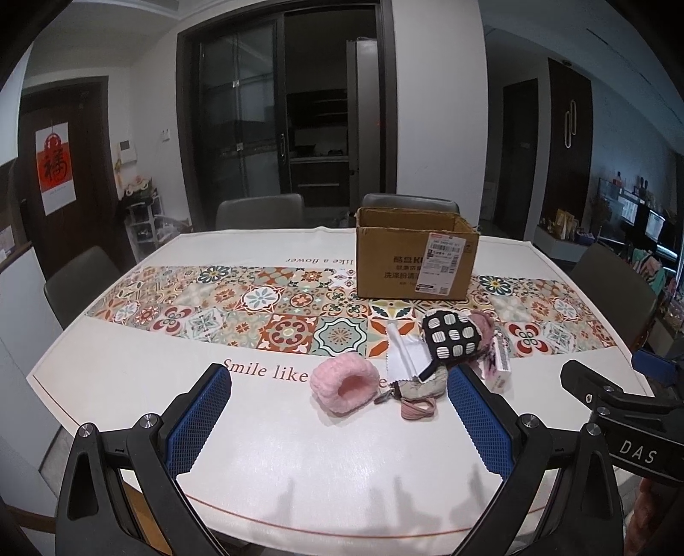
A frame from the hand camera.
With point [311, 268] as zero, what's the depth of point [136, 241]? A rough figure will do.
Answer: 1059 millimetres.
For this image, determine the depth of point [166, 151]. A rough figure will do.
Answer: 1517 millimetres.
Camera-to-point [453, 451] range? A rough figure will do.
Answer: 256 millimetres.
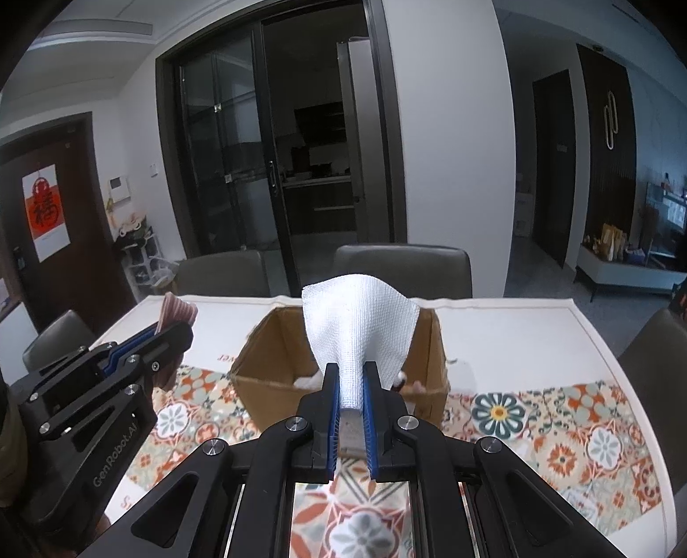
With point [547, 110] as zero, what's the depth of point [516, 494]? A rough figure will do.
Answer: -1893 millimetres.
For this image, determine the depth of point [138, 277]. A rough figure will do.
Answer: 1735 millimetres.
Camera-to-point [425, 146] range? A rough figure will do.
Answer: 1179 millimetres.
